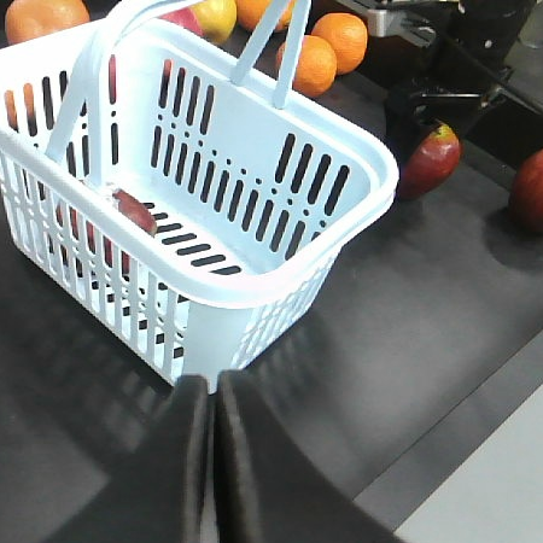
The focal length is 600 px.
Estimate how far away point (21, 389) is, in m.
0.412
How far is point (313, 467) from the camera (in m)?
0.083
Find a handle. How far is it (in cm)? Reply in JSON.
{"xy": [97, 51], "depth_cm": 28.3}
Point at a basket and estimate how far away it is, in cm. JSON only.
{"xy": [257, 181], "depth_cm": 49.6}
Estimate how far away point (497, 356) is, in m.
0.490
